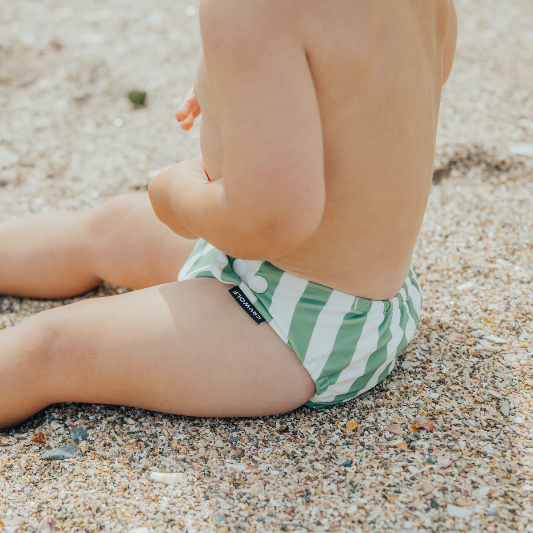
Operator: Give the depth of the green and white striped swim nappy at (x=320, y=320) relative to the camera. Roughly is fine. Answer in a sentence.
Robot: Measured from the camera, the green and white striped swim nappy at (x=320, y=320) is 58 cm away.
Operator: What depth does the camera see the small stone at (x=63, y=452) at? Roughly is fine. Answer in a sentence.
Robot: Relative to the camera, the small stone at (x=63, y=452) sits at a depth of 59 cm.
